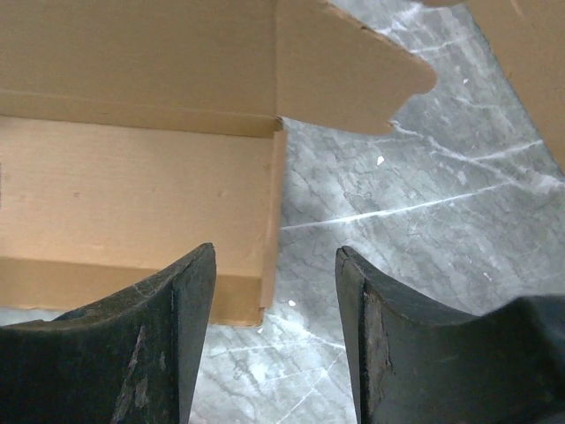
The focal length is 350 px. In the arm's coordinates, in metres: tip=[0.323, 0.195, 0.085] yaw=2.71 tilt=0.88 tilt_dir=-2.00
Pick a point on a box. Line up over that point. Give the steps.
Box: at (144, 136)
Spot straight below the gripper: (285, 235)
Offset right in the image ≈ -0.088 m
Offset up in the image ≈ 0.063 m
Image right, in the arm's axes = (cos(yaw), sin(yaw)) = (cos(2.71), sin(2.71)) = (-0.908, 0.418)
Image up, in the arm's axes = (-sin(yaw), cos(yaw)) = (-0.418, -0.908)
Move = offset right * image right + offset up * image up = -0.088 * (-0.908, 0.418) + 0.063 * (-0.418, -0.908) = (0.054, -0.094) m
Goal = tip + move = (0.323, 0.195) + (0.054, -0.094) = (0.377, 0.101) m
Distance to move = sqrt(0.054^2 + (-0.094)^2) = 0.108 m
Lined up before moving (within 0.02 m)? 0.108 >= 0.02, so no
